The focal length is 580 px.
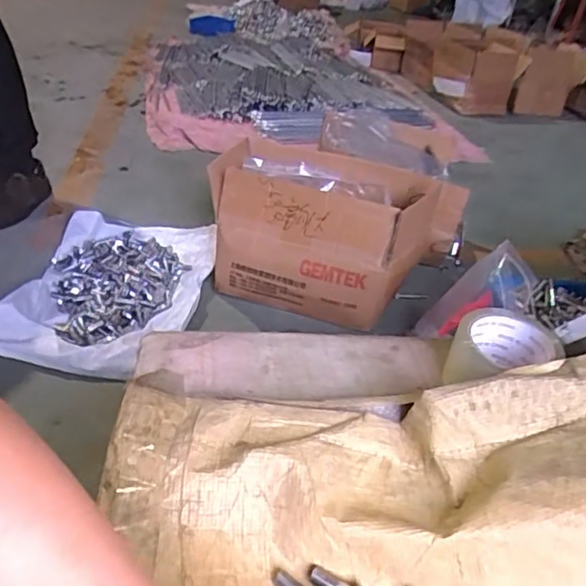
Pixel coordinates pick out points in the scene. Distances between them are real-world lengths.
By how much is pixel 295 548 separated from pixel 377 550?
56 millimetres

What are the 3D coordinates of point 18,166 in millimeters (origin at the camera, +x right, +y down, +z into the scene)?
(-658, -303, 1386)

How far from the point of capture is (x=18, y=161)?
137.5cm

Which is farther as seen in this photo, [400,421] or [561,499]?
[400,421]

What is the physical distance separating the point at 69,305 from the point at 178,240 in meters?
0.337

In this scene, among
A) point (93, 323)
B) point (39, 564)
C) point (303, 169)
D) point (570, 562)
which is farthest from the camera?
point (303, 169)

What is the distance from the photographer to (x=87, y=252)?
1.271 metres

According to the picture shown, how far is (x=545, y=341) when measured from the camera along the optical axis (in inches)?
22.61

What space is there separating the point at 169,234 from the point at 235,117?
1.001 metres

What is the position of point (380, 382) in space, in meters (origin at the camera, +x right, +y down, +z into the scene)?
(0.087, 0.089, 0.576)

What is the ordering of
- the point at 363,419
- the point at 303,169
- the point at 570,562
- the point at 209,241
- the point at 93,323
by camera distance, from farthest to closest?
1. the point at 209,241
2. the point at 303,169
3. the point at 93,323
4. the point at 363,419
5. the point at 570,562

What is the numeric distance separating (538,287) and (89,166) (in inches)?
52.02

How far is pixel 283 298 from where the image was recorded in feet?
3.843

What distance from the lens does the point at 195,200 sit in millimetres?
1628

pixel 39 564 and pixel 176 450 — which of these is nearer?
pixel 39 564

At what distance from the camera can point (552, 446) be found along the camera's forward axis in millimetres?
457

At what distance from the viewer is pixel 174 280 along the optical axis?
125.2 centimetres

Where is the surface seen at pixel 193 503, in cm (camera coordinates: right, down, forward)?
(-6.9, 14.7, 40.3)

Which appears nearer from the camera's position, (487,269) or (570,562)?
(570,562)

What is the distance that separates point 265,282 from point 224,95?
1.555 meters

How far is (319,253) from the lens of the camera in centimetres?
111.0

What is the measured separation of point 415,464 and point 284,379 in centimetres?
16.0

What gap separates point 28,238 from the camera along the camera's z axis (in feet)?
4.385
